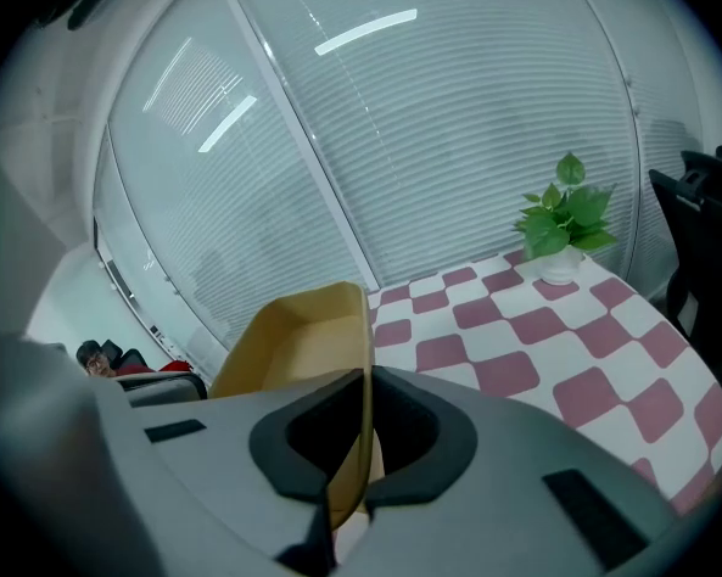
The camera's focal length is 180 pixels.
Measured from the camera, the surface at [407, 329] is 14.5 inches away.
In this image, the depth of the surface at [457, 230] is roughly 17.3 inches.
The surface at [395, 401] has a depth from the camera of 3.1 inches.
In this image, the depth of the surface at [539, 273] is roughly 10.8 inches.
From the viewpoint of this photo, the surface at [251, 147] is 16.0 inches away.
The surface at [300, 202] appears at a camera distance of 18.9 inches.
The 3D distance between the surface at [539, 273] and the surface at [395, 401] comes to 15.8 inches.
